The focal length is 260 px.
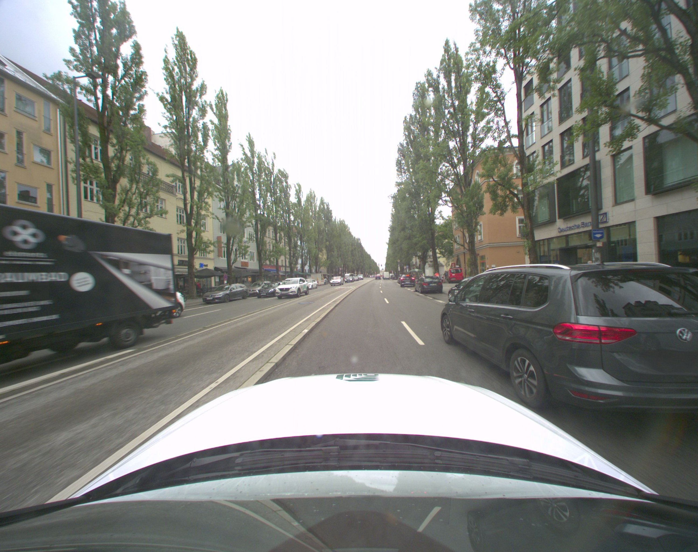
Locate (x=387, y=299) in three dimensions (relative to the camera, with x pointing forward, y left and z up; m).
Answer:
(16.26, -2.10, -1.56)

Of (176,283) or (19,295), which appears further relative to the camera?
(176,283)

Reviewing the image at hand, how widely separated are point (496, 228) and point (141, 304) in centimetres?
3684

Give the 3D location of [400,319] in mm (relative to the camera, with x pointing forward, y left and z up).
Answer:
(8881, -1583, -1518)

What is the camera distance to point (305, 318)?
9047 mm

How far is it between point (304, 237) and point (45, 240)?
56727 millimetres

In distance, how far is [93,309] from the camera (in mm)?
6001

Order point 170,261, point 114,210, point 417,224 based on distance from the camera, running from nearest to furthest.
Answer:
point 170,261 < point 114,210 < point 417,224

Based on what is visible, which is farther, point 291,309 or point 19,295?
point 291,309

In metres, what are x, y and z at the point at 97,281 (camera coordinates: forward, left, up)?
(6.11, 5.99, -0.15)

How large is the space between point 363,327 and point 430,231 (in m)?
32.7

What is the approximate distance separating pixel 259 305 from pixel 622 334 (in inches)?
651

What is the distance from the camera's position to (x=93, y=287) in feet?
19.8

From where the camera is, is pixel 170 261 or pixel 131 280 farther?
pixel 170 261

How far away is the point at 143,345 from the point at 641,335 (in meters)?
9.55

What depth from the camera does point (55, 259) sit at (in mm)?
5320

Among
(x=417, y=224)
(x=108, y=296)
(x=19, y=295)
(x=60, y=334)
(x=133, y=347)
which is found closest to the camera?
(x=19, y=295)

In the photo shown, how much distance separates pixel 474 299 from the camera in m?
4.72

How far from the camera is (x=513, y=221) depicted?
3372cm

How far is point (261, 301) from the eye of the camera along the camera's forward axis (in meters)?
20.1

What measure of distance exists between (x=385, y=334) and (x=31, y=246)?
7.44 metres

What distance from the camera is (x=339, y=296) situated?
18032 millimetres

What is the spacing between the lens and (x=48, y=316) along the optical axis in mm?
5166
